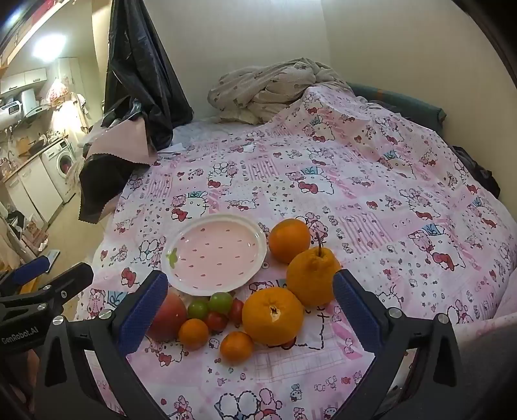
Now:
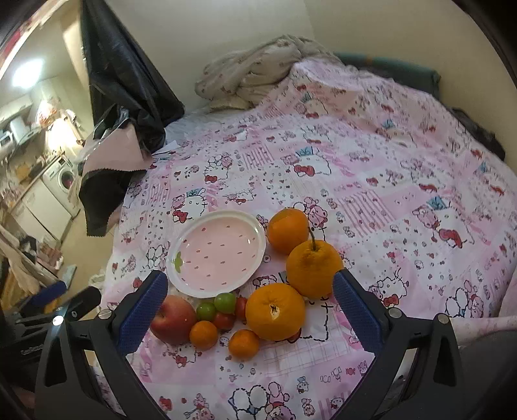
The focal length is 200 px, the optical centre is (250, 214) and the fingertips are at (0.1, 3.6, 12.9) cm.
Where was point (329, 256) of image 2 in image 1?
[332, 264]
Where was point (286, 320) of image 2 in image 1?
[286, 323]
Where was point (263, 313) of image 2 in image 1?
[263, 314]
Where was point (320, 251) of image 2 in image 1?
[325, 257]
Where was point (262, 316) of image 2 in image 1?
[261, 317]
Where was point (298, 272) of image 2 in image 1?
[299, 278]
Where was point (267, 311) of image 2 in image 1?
[267, 313]
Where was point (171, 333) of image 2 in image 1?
[158, 329]
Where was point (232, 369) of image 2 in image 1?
[220, 373]
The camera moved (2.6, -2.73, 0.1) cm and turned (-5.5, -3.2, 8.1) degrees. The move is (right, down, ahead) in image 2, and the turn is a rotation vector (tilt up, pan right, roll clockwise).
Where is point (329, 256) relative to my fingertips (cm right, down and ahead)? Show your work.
Match in image 1: (332, 264)
Lens distortion: small
Corrected for the turn = (332, 264) rotated by (5.5, 3.2, -8.1) degrees = (349, 232)
Parallax in y = 232 − 256 = -24 px
Pixels from centre = 232 − 214 = 18 px
Depth = (focal length × move down − pixels from centre × move ahead) ÷ parallax = (200 × (-2.73) − 18 × 0.1) ÷ (-24) = (-546 − 1.8) ÷ (-24) = -547.8 ÷ (-24) = 22.8 cm
Right of the camera ≈ 9.7 cm
Down from the camera ≈ 5.1 cm
From the fingertips = (right, down, depth) − fingertips = (9.7, 5.1, 22.8) − (0.1, 3.6, 12.9) = (9.6, 1.5, 9.9) cm
Between the fingers? no
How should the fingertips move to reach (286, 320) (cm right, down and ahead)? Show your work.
Match in image 1: (286, 323)
Lens distortion: large, but it mostly cancels out here
Corrected for the turn = (286, 323) rotated by (5.5, 3.2, -8.1) degrees = (309, 294)
Parallax in y = 294 − 320 = -26 px
Pixels from centre = 294 − 214 = 80 px
Depth = (focal length × move down − pixels from centre × move ahead) ÷ parallax = (200 × (-2.73) − 80 × 0.1) ÷ (-26) = (-546 − 8) ÷ (-26) = -554 ÷ (-26) = 21.3 cm
Right of the camera ≈ 4.4 cm
Down from the camera ≈ 12.7 cm
From the fingertips = (right, down, depth) − fingertips = (4.4, 12.7, 21.3) − (0.1, 3.6, 12.9) = (4.3, 9.1, 8.4) cm
Between the fingers? no
